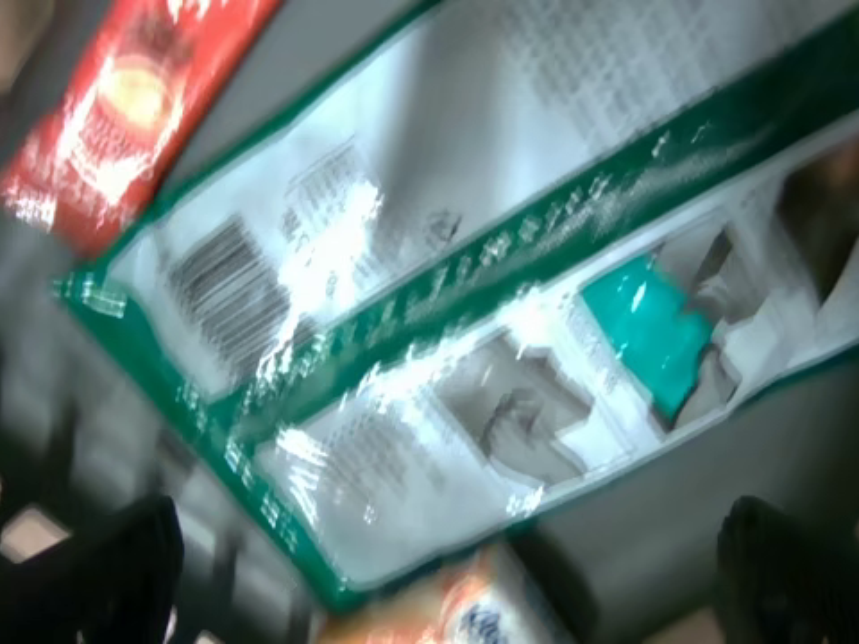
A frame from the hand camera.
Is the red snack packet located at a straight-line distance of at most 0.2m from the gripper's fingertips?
yes
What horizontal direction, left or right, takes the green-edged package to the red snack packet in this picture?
left
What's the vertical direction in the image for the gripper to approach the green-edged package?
up
